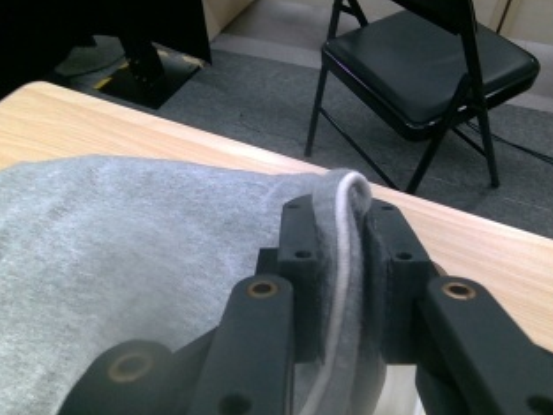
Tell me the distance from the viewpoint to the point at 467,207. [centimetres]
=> 111.2
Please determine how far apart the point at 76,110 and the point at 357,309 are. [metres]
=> 0.497
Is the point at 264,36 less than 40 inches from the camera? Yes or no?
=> No.
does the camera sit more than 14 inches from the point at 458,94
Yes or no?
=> Yes.
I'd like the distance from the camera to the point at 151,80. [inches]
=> 63.1
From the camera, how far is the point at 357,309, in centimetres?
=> 8.6
